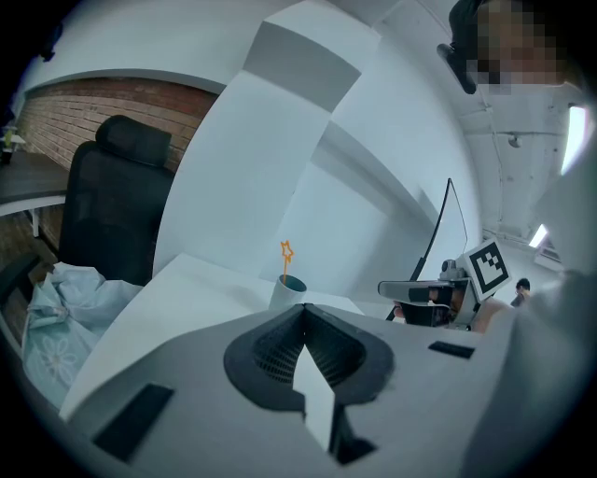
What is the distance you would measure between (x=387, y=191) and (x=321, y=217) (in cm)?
52.2

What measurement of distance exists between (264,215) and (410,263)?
1362mm

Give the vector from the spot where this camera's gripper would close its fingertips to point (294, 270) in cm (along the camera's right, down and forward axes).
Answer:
(-3.6, 13.1, 64.5)

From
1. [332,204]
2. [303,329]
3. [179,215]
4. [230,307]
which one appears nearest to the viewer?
[303,329]

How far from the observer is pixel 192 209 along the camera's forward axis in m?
0.401

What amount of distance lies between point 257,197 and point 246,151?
0.160 m

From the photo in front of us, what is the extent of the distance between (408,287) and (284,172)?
467mm

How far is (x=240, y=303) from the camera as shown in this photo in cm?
33.8

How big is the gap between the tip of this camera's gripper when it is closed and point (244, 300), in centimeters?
32.6

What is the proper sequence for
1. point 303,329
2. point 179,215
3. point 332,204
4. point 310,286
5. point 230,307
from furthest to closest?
point 310,286 > point 332,204 > point 179,215 > point 230,307 > point 303,329

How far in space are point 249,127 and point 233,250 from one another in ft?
1.415

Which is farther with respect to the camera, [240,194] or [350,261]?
[350,261]

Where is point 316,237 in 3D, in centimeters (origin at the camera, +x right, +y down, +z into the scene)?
(9.3, 0.5, 74.8)

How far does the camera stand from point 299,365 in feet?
0.756

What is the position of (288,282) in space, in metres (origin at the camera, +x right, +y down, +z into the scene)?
(-0.029, 0.125, 0.372)

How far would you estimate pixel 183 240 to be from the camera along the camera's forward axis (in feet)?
1.344

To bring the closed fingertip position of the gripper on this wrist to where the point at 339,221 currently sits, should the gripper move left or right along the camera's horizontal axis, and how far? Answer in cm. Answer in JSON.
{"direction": "right", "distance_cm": 21.3}

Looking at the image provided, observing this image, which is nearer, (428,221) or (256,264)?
(256,264)

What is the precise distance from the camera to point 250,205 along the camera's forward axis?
1.494 ft

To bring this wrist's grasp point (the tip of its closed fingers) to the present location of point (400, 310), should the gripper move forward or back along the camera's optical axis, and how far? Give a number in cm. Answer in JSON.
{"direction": "forward", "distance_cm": 7.7}

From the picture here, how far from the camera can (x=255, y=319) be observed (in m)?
0.079

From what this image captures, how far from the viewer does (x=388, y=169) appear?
24.14 inches

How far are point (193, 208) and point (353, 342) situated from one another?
0.533 meters

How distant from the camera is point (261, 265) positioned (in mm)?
515

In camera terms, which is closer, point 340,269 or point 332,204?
point 332,204

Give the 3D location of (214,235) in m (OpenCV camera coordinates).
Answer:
(-0.294, -0.003, 0.441)

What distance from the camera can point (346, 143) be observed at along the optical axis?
585 mm
